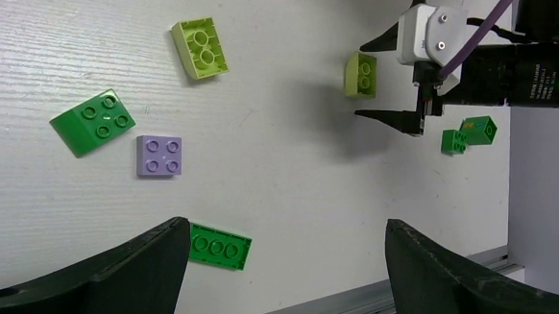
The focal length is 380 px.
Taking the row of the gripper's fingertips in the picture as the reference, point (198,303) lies below it.
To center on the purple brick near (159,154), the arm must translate left.
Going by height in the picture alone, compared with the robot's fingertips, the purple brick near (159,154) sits higher.
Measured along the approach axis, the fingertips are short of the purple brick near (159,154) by 129 mm.
